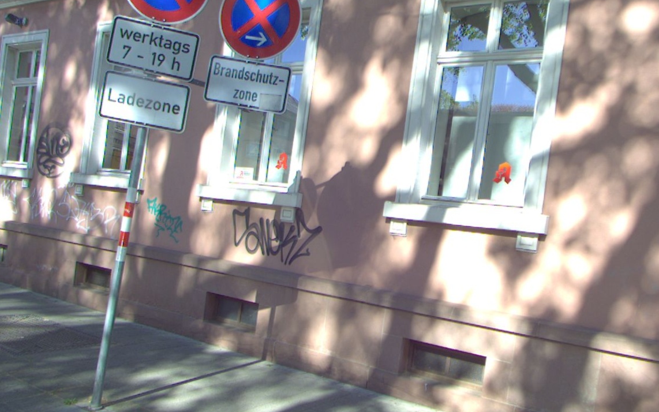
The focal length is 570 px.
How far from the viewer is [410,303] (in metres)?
4.80

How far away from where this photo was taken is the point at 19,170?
8885 mm

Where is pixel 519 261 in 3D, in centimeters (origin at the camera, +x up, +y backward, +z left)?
(-42, -440, -151)

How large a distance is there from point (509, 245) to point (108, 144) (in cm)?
599

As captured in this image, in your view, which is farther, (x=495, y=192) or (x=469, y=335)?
(x=495, y=192)

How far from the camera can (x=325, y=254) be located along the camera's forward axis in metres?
5.55

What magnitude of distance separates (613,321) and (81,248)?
6.55m

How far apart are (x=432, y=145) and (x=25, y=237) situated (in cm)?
638

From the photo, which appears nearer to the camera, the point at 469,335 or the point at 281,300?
the point at 469,335

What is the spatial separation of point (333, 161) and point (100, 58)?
2364 mm

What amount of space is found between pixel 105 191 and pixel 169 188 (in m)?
1.23

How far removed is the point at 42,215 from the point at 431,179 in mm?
5976

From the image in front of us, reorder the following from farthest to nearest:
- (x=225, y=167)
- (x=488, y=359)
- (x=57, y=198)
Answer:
(x=57, y=198)
(x=225, y=167)
(x=488, y=359)

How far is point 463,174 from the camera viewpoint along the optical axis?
5473mm

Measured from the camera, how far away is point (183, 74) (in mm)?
4063

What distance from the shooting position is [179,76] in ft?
13.4

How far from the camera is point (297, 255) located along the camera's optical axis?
18.7 feet

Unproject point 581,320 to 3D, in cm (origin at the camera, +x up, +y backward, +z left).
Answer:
(-82, -406, -189)

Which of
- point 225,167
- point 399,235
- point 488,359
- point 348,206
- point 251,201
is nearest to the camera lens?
point 488,359

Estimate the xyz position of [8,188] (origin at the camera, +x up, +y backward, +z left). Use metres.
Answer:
(0.22, -9.16, 4.79)

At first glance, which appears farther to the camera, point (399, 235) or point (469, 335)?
point (399, 235)

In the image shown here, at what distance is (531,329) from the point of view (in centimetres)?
418

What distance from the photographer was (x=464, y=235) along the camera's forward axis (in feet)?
15.4
